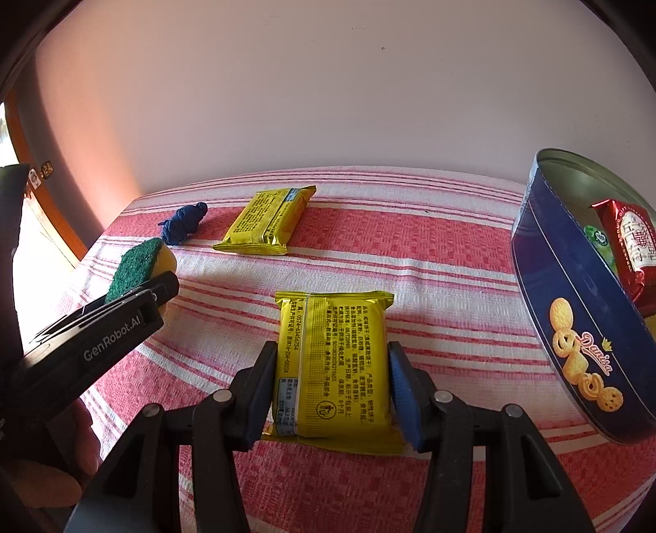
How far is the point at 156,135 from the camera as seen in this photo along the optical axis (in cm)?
27.9

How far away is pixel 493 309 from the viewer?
0.131 meters

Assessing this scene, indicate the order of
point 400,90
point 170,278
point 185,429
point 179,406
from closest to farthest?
1. point 185,429
2. point 179,406
3. point 170,278
4. point 400,90

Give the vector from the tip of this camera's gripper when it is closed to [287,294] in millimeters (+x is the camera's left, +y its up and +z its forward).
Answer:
(23, 31, 0)

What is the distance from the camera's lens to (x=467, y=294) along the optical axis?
14.2cm

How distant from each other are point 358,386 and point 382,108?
255 millimetres

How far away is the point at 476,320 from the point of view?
129 millimetres

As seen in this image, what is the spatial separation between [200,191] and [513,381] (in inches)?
15.12

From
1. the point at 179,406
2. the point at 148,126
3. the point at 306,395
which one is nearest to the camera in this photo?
the point at 306,395

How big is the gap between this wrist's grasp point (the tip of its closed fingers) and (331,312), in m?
0.025

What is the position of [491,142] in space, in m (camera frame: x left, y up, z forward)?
(-0.175, 0.152, 0.201)

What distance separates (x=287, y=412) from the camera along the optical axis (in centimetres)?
8.9

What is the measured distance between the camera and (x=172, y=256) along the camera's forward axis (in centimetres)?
16.4

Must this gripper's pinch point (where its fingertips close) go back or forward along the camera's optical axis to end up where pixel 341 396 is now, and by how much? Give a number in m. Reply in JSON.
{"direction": "back", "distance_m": 0.037}

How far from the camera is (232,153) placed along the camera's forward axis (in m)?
0.294

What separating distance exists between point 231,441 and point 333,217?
0.183 metres

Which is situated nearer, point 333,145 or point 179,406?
point 179,406

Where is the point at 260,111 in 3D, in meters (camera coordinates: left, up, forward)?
(0.081, 0.202, 0.241)

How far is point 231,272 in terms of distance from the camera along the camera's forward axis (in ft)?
0.604

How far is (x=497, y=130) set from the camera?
7.41 inches

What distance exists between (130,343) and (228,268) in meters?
0.110

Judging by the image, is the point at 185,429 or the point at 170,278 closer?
the point at 185,429

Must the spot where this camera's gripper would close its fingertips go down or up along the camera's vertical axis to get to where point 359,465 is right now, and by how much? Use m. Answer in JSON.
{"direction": "down", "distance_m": 0.046}

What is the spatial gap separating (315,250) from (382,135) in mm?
163

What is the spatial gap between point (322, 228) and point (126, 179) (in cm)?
47.3

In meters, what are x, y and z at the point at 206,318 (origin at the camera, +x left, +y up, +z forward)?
(0.085, -0.025, 0.158)

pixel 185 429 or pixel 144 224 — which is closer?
pixel 185 429
